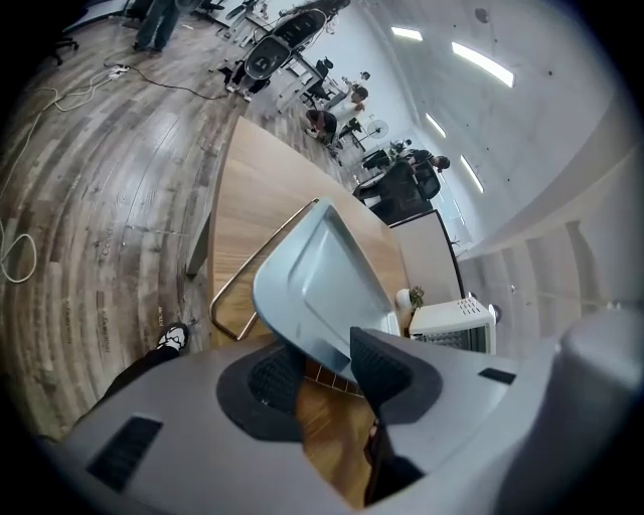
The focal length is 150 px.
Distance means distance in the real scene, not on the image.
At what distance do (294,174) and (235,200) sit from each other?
0.11 metres

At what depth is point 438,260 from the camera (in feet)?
2.05

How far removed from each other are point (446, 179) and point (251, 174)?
5.71 meters

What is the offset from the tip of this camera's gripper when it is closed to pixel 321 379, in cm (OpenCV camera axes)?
(-1.2, 8.0, 2.6)

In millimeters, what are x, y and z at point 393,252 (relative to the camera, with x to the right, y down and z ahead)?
(275, -11, 582)

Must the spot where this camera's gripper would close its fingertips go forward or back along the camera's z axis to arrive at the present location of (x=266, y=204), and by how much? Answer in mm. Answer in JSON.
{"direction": "forward", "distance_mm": 39}

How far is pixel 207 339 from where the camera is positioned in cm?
55.1

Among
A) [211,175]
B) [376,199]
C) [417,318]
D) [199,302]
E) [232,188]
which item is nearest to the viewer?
[232,188]

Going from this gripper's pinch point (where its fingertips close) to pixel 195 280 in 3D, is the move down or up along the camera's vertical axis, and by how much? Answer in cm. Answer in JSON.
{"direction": "down", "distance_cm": 6.4}

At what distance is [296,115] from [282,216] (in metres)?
2.90

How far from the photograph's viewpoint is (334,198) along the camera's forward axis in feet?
0.93

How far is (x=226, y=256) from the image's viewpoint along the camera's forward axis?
0.10 m

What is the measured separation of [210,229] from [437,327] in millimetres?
523

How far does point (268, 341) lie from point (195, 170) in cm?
112.1

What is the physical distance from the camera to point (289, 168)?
0.650 ft

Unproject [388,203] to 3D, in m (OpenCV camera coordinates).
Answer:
(0.555, -0.457, 1.240)

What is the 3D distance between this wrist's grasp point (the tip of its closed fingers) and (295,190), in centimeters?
17.2

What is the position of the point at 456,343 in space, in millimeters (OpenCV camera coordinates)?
(555, 374, 473)

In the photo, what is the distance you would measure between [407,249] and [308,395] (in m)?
0.76

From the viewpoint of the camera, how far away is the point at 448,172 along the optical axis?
3591mm

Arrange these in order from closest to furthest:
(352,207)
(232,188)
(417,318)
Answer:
(232,188)
(352,207)
(417,318)

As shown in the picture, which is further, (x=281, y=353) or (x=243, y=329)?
(x=243, y=329)

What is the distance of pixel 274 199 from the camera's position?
6.30 inches

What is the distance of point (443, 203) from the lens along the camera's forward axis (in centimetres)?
383.5

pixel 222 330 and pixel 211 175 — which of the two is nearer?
pixel 222 330

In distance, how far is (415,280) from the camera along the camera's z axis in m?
0.68

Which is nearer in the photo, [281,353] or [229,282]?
[281,353]
